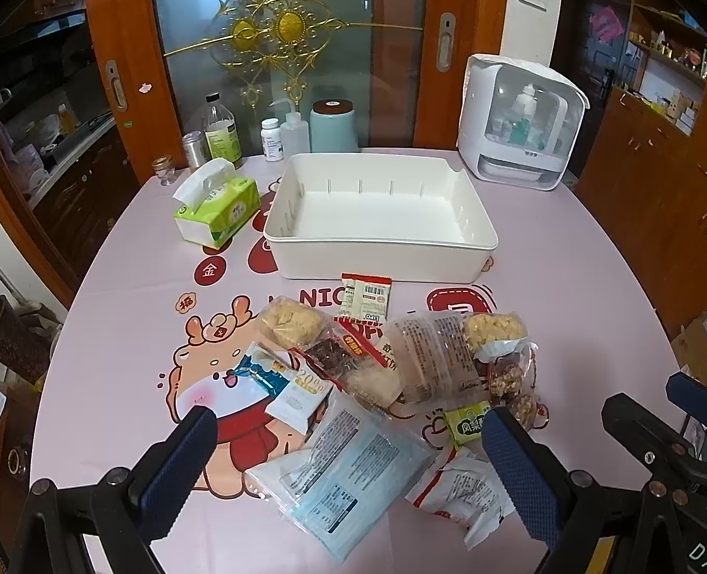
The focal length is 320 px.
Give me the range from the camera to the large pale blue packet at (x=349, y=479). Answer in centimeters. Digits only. 26.1
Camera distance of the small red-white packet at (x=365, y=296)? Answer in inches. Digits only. 16.8
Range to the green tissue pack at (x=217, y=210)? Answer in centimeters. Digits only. 47.6
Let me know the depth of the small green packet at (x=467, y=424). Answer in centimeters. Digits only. 31.0
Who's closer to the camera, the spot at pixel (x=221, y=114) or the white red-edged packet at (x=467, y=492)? white red-edged packet at (x=467, y=492)
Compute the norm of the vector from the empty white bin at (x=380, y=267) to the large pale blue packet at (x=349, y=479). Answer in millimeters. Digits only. 275
